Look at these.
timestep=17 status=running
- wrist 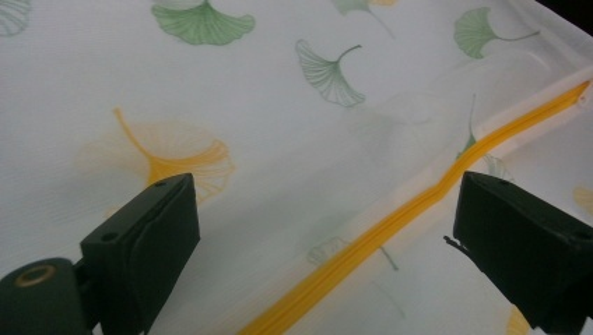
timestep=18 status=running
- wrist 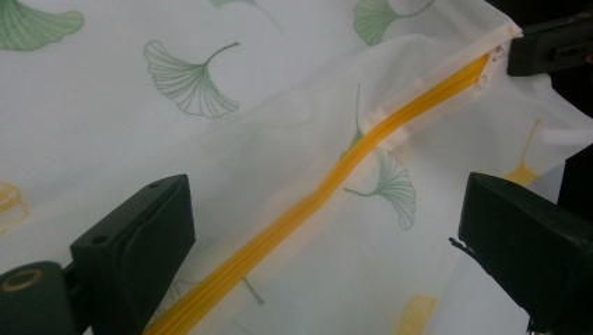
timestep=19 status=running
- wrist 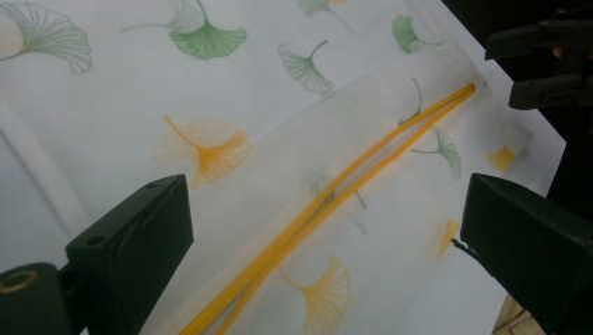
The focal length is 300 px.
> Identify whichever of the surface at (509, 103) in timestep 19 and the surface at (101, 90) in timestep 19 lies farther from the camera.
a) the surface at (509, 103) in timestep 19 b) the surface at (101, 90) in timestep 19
a
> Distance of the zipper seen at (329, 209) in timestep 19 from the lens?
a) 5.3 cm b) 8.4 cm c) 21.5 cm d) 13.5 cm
c
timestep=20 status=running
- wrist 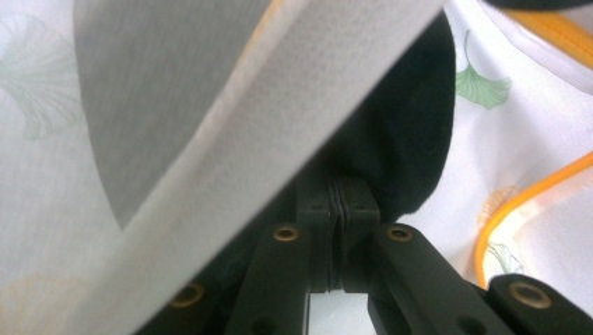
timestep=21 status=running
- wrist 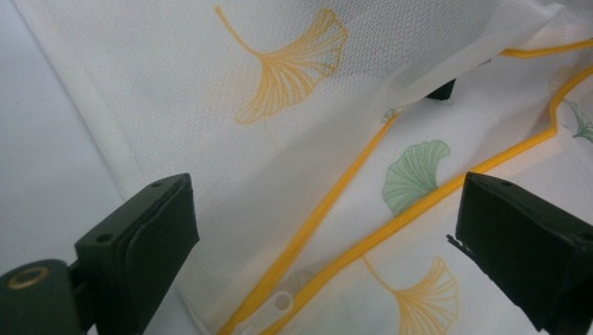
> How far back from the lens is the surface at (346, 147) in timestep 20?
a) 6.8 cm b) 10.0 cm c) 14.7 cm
b
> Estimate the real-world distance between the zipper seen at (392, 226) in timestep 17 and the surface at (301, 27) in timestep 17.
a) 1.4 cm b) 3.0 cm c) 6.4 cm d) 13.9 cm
d
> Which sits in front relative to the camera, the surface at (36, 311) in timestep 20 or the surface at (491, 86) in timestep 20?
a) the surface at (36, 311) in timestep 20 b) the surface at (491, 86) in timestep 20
a
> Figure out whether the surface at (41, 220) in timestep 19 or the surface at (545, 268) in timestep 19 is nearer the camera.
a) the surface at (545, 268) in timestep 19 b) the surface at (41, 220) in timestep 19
a
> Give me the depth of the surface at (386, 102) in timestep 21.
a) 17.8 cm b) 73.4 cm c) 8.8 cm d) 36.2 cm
a
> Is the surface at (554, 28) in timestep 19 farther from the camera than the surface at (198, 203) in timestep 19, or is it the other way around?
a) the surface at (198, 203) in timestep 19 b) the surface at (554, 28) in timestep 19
b
